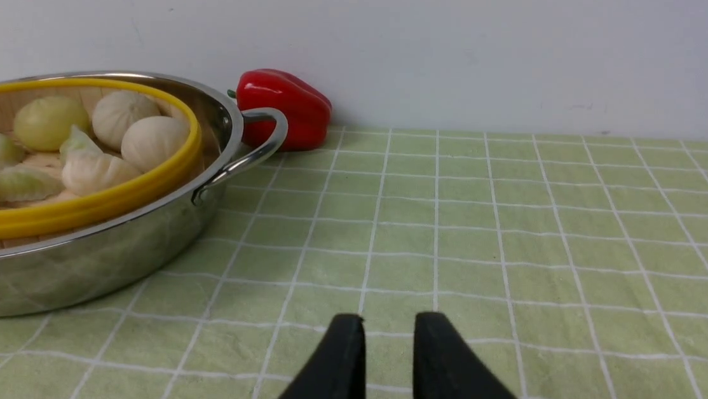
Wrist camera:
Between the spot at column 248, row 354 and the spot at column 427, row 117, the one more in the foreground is the spot at column 248, row 354.
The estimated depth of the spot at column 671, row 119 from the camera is 493 mm.
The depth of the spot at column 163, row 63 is 529 mm.
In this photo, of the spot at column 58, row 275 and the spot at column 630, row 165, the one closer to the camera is the spot at column 58, row 275.
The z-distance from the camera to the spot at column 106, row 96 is 404 mm.
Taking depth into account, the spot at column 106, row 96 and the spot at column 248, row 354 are 221 mm apart.
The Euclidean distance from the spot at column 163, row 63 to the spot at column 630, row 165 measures 410 mm.
